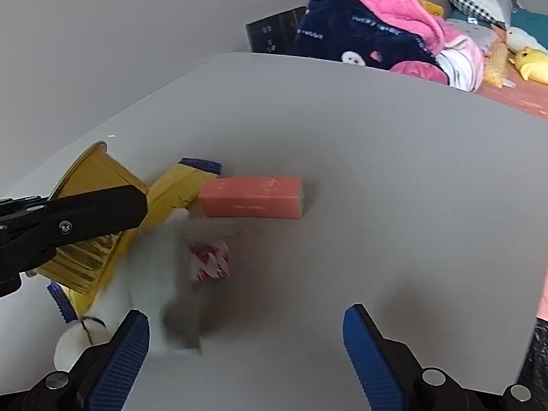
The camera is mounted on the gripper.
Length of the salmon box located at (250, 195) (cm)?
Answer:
roughly 7 cm
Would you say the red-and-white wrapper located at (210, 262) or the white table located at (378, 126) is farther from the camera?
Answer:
the white table
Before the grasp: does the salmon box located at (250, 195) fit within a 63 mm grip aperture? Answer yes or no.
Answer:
yes
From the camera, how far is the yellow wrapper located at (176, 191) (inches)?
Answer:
roughly 9 in
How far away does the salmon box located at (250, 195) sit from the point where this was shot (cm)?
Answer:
roughly 20 cm
